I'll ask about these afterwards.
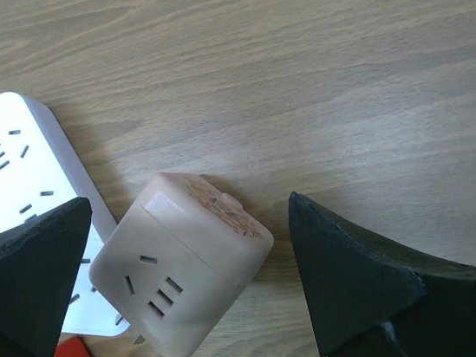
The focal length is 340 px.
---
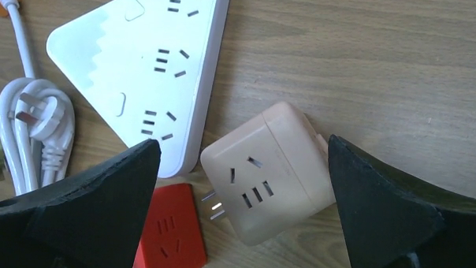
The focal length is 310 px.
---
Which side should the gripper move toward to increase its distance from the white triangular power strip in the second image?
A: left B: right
B
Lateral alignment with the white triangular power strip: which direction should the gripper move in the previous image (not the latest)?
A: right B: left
B
